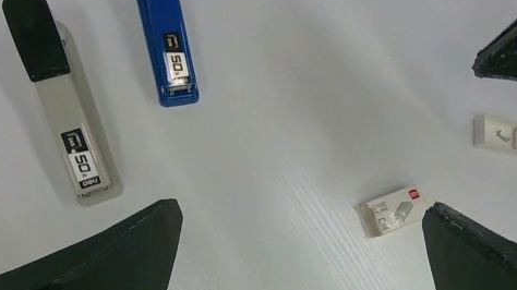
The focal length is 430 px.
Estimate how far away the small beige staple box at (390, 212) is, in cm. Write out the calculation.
Real size ≈ 5.4 cm
Endpoints: (368, 221), (424, 199)
Size in pixels = sqrt((424 - 368)^2 + (221 - 199)^2) = 60 px
Distance from the camera = focal length * real size / size in pixels = 430 * 5.4 / 60 = 38.7 cm
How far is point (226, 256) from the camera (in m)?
0.332
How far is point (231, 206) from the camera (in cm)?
34.3
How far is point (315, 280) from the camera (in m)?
0.346
